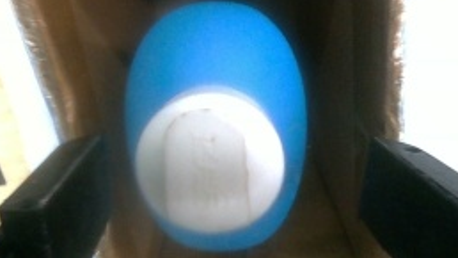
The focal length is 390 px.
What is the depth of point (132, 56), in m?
0.184
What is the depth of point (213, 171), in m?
0.082
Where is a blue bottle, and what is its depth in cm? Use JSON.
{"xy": [217, 107], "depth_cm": 7.9}
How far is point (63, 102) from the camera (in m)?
0.113
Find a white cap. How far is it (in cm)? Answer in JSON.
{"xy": [208, 161], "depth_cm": 8.1}
